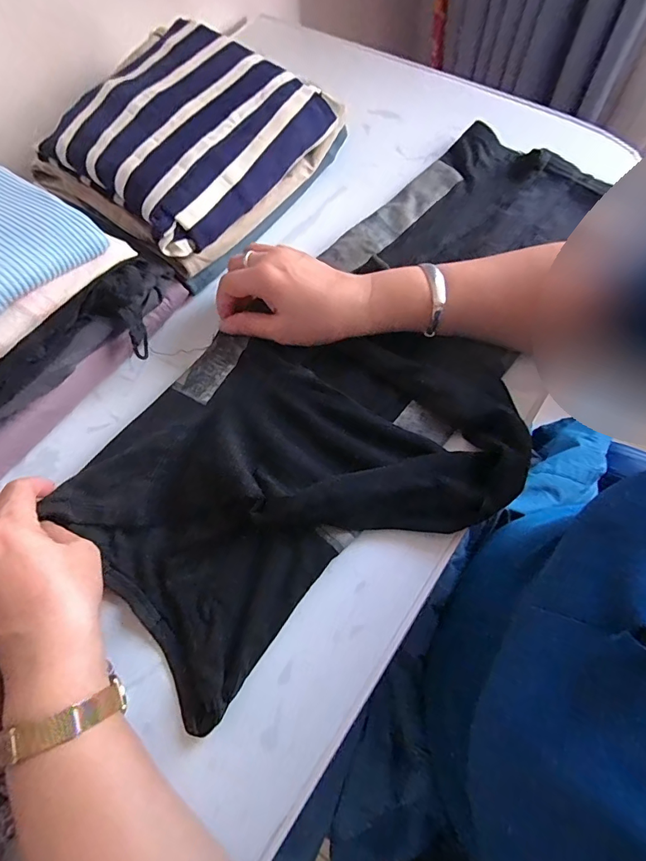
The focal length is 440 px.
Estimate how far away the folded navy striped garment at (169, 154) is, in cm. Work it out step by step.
Edge pixels: (35, 167), (339, 114)
Real span ≈ 30.3 cm
Apparent span = sqrt((339 - 35)^2 + (167 - 114)^2) = 309 px
Distance from the camera = focal length * real span / apparent span = 440 * 30.3 / 309 = 43.1 cm
